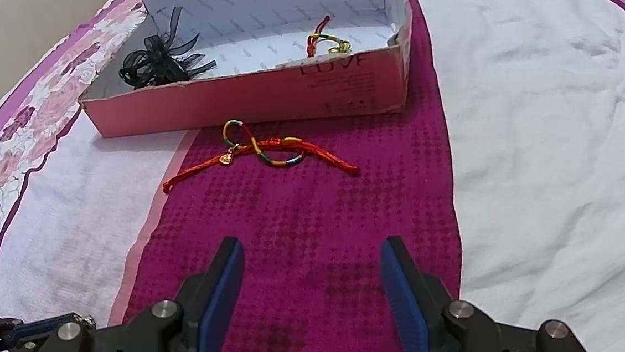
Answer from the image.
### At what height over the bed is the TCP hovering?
0.029m

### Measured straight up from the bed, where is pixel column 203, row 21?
0.018m

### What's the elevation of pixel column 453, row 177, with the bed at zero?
0.000m

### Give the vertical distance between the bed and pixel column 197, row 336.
0.077m

